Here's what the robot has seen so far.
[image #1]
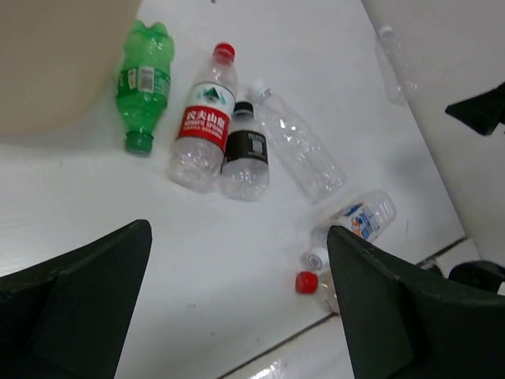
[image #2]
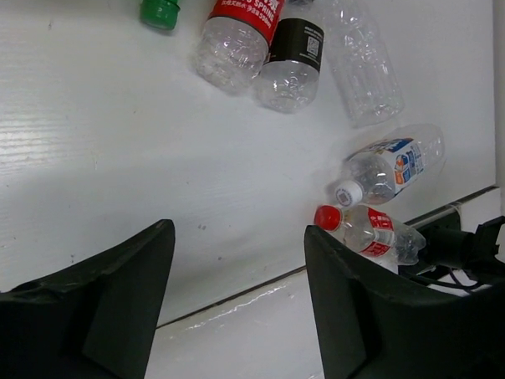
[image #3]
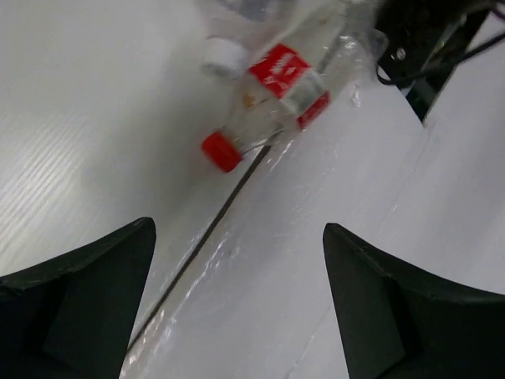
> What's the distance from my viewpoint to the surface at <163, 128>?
0.245 metres.
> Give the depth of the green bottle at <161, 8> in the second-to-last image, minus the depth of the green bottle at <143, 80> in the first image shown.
-0.098 metres.
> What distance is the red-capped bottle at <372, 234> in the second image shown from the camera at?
0.404 metres.
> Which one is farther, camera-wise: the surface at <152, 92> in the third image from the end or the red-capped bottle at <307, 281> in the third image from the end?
The red-capped bottle at <307, 281> in the third image from the end.
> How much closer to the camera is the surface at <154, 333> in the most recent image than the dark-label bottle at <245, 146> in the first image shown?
0.162 metres.
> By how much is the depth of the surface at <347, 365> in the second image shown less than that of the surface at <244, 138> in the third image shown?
0.159 metres.
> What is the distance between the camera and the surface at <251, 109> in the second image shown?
0.355 metres.
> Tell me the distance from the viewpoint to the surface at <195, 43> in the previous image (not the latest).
0.316 metres.
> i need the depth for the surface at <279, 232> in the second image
0.386 metres.
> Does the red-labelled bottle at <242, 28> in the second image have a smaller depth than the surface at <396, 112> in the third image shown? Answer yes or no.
Yes.
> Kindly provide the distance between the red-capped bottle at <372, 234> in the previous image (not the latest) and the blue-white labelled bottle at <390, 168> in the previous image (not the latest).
0.083 metres.
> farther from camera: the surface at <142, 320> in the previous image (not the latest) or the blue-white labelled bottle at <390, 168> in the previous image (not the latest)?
The blue-white labelled bottle at <390, 168> in the previous image (not the latest).
